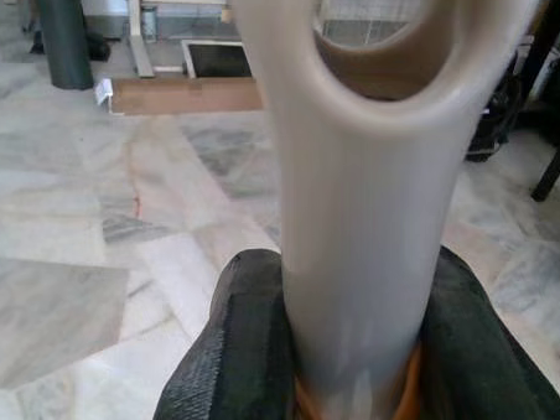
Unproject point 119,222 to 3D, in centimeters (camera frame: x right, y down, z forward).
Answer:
(-37.2, 3.0, 119.7)

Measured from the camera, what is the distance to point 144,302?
103.0 centimetres

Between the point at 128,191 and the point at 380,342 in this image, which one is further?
the point at 128,191

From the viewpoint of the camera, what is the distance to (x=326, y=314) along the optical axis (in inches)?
2.50

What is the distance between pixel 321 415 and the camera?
2.85 inches

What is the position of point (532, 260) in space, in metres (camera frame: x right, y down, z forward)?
(0.659, 0.132, 1.282)

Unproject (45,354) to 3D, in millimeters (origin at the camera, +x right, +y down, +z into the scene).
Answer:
(-424, 263, 920)

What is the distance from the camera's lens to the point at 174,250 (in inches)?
45.22

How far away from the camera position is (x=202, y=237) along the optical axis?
119.4 cm

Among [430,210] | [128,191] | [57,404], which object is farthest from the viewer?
[128,191]

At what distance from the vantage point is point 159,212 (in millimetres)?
1240

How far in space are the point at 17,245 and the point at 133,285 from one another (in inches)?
10.68

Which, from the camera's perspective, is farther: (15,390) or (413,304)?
(15,390)

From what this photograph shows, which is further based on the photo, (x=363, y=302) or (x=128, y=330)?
(x=128, y=330)

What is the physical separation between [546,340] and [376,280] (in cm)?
121.5

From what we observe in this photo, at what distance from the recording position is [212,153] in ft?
4.765

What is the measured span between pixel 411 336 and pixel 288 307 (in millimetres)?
17

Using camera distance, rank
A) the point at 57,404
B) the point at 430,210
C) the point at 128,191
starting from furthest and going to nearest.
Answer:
the point at 128,191 → the point at 57,404 → the point at 430,210

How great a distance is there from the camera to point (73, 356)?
3.031ft

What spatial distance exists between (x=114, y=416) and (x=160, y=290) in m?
0.281

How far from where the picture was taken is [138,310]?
1.014m
